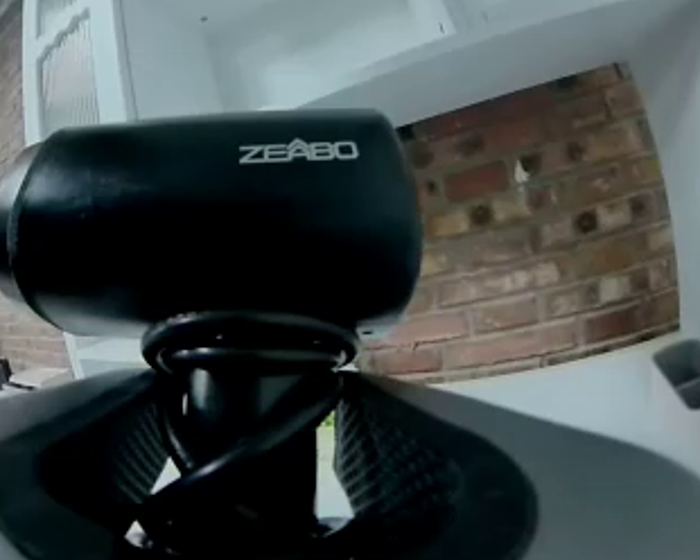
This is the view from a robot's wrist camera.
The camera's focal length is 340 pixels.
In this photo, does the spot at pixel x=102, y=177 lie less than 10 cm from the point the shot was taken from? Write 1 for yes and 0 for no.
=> 1
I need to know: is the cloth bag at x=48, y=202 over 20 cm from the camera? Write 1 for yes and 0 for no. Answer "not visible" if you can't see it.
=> not visible
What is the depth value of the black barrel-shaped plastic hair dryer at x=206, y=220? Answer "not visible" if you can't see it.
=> about 6.8 cm
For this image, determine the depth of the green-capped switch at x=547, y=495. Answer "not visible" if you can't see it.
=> not visible
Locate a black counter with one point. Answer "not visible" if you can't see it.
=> not visible
